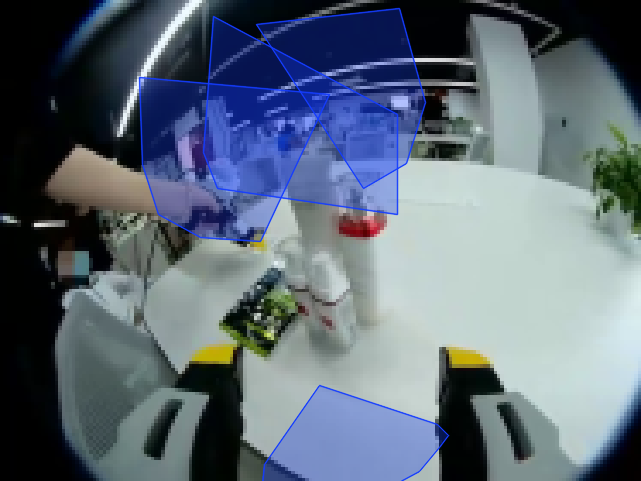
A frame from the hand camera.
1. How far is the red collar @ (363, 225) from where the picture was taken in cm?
~17.4 cm
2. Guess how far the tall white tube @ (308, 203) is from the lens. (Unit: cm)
~20.0 cm
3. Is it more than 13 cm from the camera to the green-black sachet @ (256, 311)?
yes
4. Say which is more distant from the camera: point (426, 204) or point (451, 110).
point (451, 110)
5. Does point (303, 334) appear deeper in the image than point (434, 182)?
no
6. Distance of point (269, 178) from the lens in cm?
~354.5 cm
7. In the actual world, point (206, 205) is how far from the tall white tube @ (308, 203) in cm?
~22.0 cm
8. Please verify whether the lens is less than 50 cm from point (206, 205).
yes
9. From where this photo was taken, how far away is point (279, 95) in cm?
~429.2 cm
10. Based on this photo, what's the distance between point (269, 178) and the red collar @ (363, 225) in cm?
~378.1 cm
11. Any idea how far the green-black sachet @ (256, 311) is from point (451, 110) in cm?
~585.1 cm
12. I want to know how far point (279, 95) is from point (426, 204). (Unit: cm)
~567.7 cm
